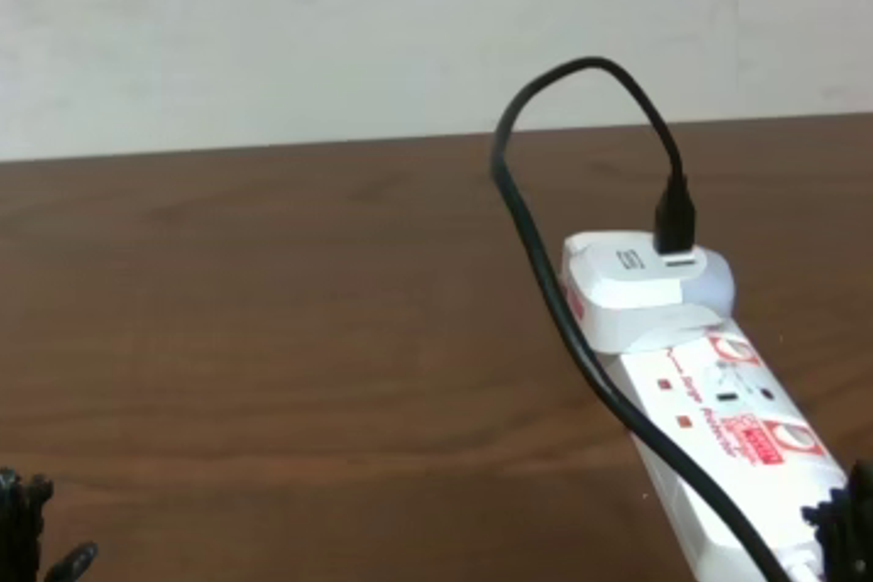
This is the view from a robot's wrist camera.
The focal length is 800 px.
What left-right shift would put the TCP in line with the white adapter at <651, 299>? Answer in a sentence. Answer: The arm's lateral step to align the jaws with the white adapter at <651, 299> is 97 millimeters to the right.
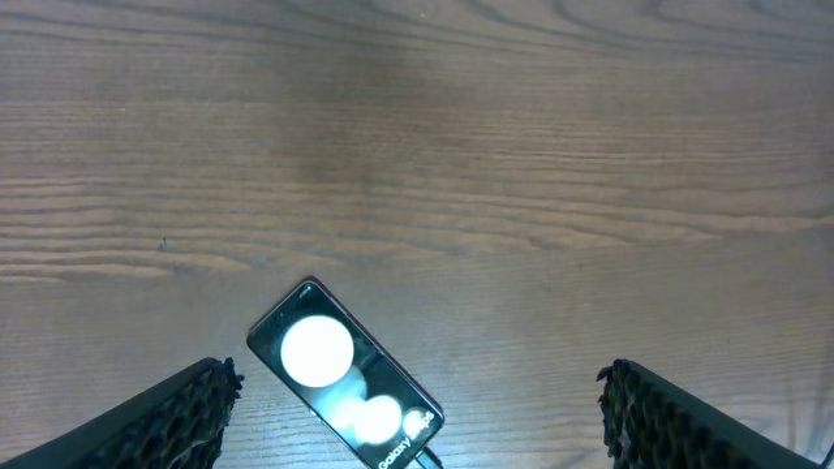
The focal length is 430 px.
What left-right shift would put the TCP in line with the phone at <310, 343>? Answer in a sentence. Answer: The arm's lateral step to align the jaws with the phone at <310, 343> is 86 millimeters to the left.
